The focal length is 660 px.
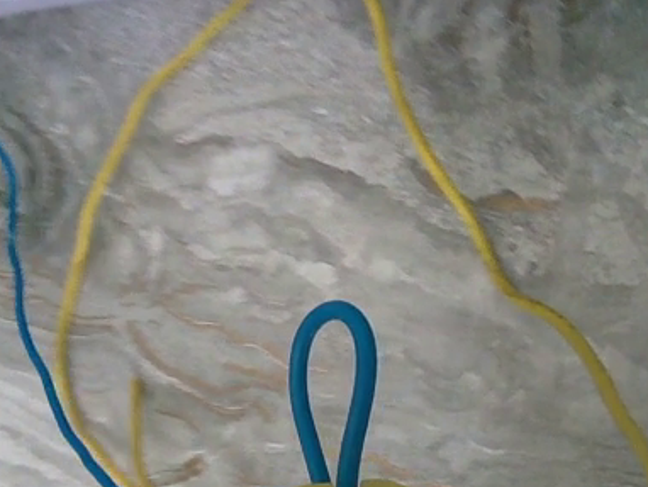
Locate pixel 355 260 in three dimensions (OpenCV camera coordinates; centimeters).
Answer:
(0.9, 0.5, 17.8)

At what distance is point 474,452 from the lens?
0.155m

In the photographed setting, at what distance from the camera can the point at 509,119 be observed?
6.48 inches

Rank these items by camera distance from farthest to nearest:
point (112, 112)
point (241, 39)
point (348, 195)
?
point (112, 112) → point (241, 39) → point (348, 195)

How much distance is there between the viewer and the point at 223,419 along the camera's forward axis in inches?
7.50

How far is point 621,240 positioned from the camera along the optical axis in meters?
0.148

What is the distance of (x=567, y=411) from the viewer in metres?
0.147

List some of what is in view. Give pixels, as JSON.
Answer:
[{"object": "yellow cable", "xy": [443, 184]}]

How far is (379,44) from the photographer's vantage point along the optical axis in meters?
0.185

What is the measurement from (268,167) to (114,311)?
0.071 meters

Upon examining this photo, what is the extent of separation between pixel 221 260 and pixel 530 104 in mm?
98

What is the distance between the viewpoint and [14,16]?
0.266 meters

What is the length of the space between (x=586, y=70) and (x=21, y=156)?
7.82 inches

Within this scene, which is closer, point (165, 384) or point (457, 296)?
point (457, 296)

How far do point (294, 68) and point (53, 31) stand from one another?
0.367ft

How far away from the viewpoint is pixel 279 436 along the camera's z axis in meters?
0.181

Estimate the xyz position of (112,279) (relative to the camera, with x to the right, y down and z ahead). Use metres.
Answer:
(-0.069, 0.012, 0.219)

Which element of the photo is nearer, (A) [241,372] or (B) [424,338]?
(B) [424,338]
